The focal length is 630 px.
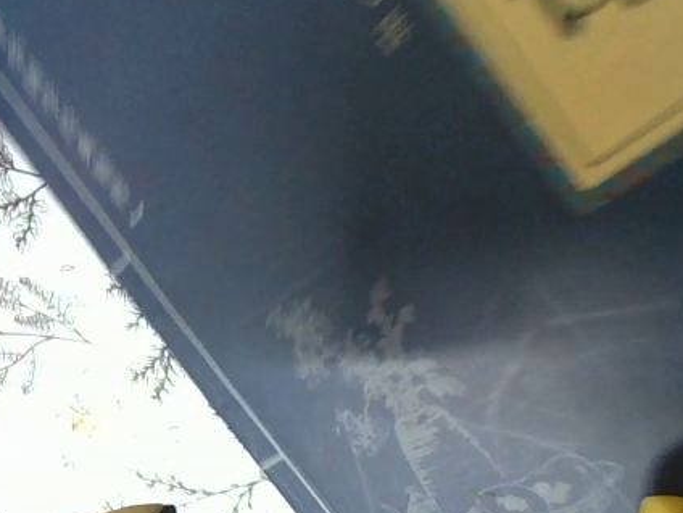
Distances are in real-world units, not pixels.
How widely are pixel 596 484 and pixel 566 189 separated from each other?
50mm

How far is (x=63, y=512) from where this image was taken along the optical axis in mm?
188

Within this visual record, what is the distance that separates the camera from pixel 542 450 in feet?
0.337

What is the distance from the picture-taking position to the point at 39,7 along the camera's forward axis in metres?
0.127

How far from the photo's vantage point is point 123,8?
0.118 meters

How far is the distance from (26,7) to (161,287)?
0.059 meters

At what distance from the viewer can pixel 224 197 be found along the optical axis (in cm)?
12.0

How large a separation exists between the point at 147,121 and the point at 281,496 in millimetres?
84

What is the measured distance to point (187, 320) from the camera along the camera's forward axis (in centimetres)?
13.6

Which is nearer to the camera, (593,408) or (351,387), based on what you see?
(593,408)

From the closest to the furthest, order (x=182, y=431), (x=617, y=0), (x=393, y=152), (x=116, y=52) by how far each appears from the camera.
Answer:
(x=617, y=0) → (x=393, y=152) → (x=116, y=52) → (x=182, y=431)

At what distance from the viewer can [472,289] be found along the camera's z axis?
3.95 inches

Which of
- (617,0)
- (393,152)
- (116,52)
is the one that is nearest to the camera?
(617,0)

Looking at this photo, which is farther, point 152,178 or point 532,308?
point 152,178

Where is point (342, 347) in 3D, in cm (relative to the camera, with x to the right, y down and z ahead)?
(0.0, 1.7, 11.7)

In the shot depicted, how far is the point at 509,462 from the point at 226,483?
0.073m

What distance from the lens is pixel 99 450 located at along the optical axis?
6.66 inches

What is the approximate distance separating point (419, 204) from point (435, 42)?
24 mm

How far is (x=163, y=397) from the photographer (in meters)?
0.149

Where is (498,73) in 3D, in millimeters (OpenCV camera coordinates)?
(22, -26, 89)

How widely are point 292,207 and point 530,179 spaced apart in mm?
42

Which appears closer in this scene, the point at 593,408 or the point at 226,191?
the point at 593,408

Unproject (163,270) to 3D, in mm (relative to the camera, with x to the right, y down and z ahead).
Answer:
(-36, 3, 134)
